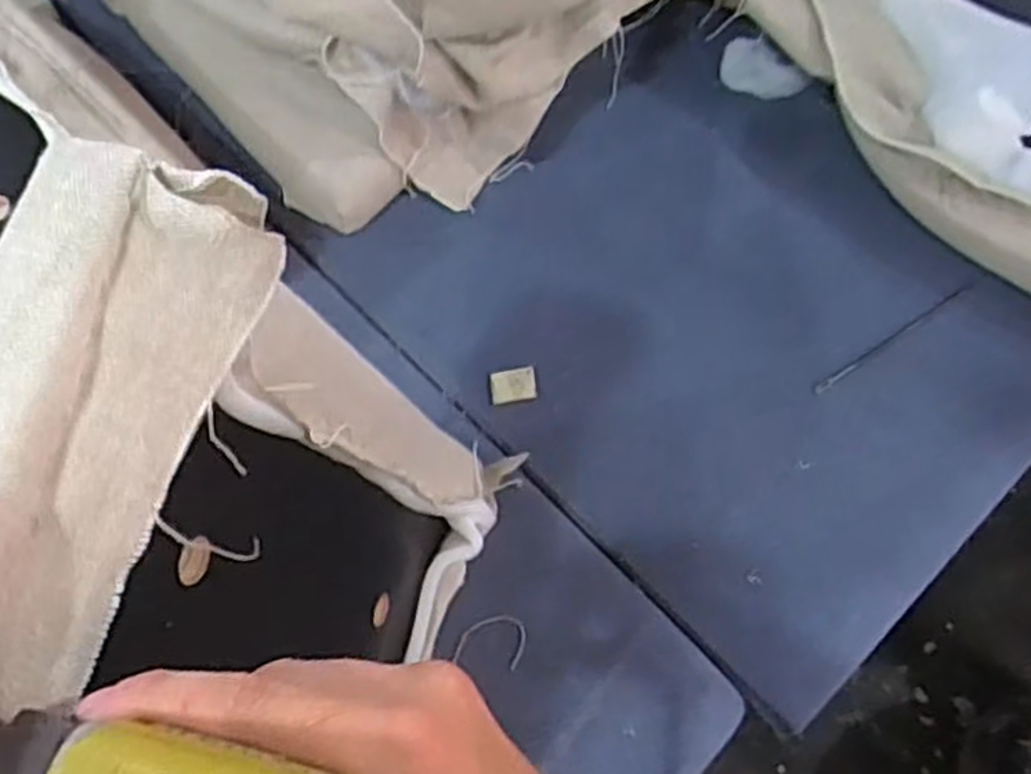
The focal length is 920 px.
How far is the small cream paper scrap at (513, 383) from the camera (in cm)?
75.1
